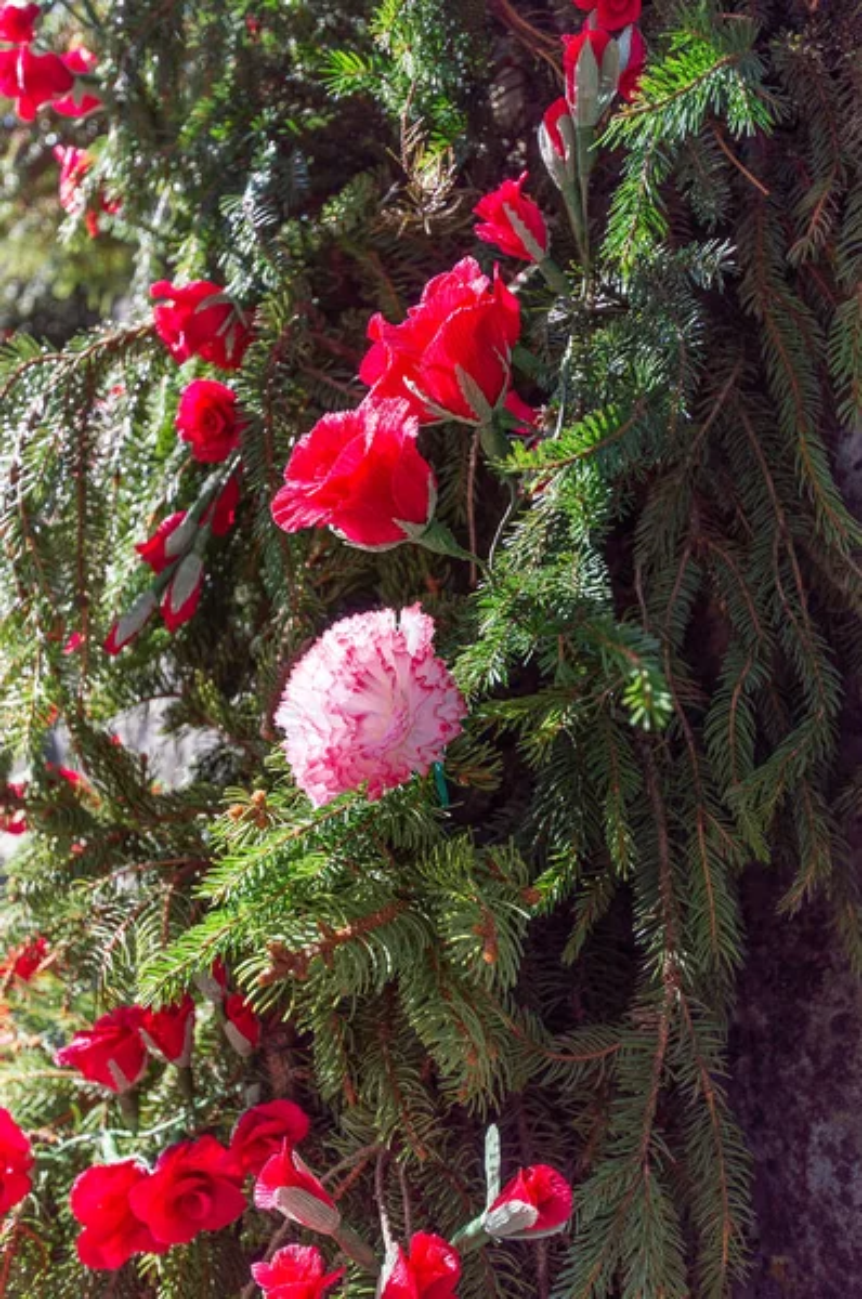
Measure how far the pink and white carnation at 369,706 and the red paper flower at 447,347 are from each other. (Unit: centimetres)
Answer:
Somewhere around 13.5 cm.
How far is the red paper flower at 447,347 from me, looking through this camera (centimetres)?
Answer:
The red paper flower at 447,347 sits about 77.2 cm away.
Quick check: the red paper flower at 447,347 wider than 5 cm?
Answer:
yes
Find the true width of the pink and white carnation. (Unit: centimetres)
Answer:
About 7.7 cm, judging by the image.
